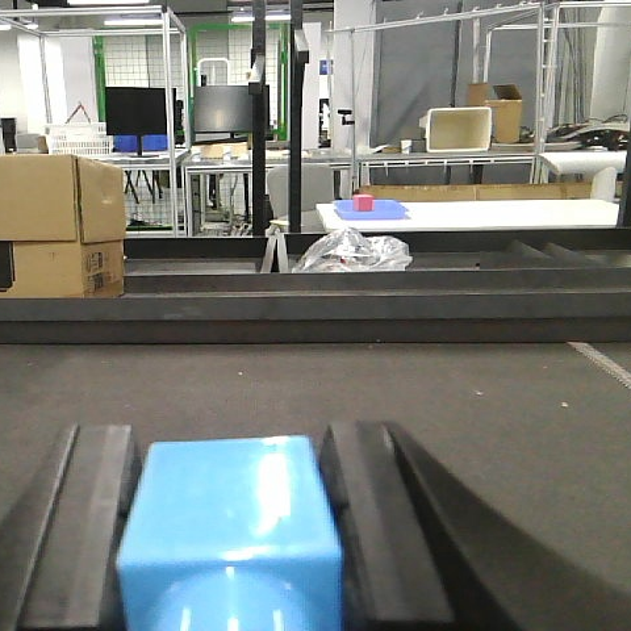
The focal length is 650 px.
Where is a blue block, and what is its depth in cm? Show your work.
Pixel: (230, 525)
Edge pixels: (124, 533), (338, 533)
Size in pixels = 338 - 124 = 214 px
True size: about 2.7 cm
Distance from the camera = focal length * true size / size in pixels = 650 * 2.7 / 214 = 8.2 cm
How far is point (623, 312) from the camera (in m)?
0.924
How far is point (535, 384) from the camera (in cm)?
81.6
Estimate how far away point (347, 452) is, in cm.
9.9
